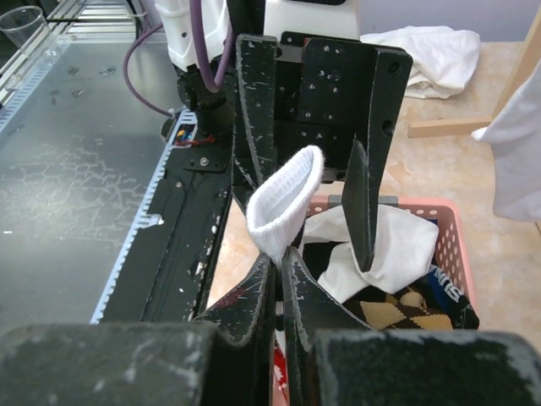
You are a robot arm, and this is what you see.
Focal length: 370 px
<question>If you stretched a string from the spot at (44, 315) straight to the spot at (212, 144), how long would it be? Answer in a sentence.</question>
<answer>They're about 335 mm apart.</answer>
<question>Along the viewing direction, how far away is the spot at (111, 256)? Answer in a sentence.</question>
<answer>I'd say 516 mm.</answer>
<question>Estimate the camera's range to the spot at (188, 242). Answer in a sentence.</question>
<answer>It's 515 mm away.</answer>
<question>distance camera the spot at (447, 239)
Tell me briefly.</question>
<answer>405 mm or so.</answer>
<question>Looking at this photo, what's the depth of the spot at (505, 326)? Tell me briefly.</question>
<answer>394 mm or so.</answer>
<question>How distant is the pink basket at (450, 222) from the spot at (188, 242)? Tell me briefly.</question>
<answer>Straight line: 338 mm.</answer>
